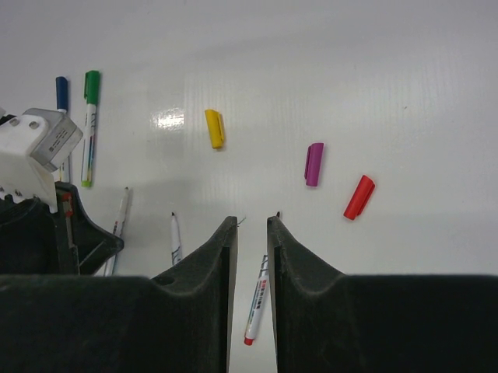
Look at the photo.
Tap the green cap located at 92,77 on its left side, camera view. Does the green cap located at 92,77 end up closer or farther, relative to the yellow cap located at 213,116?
closer
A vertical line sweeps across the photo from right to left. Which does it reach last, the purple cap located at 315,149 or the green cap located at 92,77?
the green cap
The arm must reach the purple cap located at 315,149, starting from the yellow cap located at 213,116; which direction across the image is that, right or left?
right
